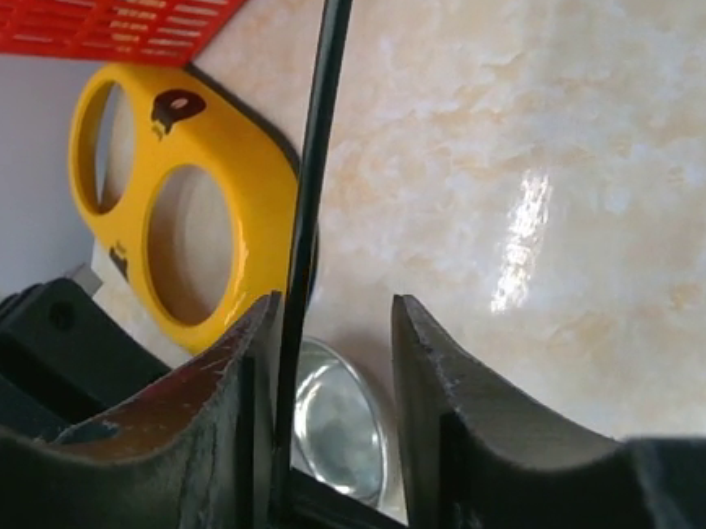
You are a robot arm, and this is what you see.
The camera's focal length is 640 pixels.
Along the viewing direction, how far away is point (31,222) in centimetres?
Point (31,222) sits about 69.7 cm away.
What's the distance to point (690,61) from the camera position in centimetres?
Point (690,61) sits about 29.4 cm away.
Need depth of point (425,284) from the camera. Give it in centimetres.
That's 40.3 cm.
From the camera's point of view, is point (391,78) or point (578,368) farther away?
Point (391,78), I'd say.
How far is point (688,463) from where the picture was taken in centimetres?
The depth is 3.5 cm.
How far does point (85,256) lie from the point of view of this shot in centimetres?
The depth is 75.5 cm.
